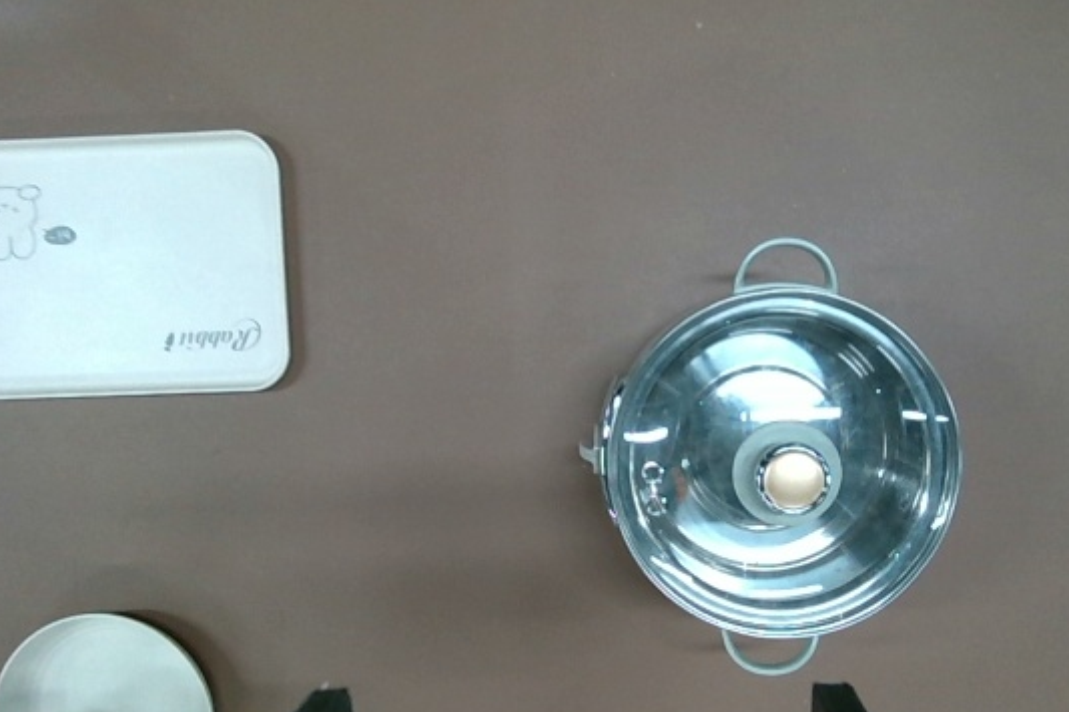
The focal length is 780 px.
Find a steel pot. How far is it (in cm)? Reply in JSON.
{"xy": [775, 452], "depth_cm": 48.0}
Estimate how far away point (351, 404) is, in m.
0.672
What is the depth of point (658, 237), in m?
0.650
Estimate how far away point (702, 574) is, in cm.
56.8
